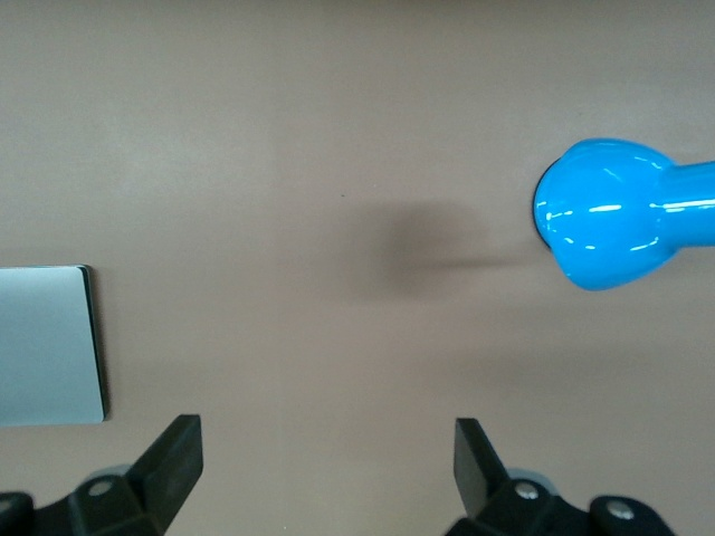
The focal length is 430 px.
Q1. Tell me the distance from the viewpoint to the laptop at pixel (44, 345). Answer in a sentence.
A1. Along the camera's viewing axis, the laptop at pixel (44, 345) is 557 millimeters out.

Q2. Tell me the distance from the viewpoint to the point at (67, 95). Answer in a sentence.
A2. Along the camera's viewing axis, the point at (67, 95) is 526 millimeters out.

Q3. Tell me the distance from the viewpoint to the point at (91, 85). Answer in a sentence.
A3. Along the camera's viewing axis, the point at (91, 85) is 525 millimeters out.

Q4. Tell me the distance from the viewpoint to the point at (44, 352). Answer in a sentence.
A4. Along the camera's viewing axis, the point at (44, 352) is 558 millimeters out.

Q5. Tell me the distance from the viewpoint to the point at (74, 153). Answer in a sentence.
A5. Along the camera's viewing axis, the point at (74, 153) is 535 millimeters out.

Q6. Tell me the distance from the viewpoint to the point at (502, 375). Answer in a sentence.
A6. Along the camera's viewing axis, the point at (502, 375) is 577 millimeters out.

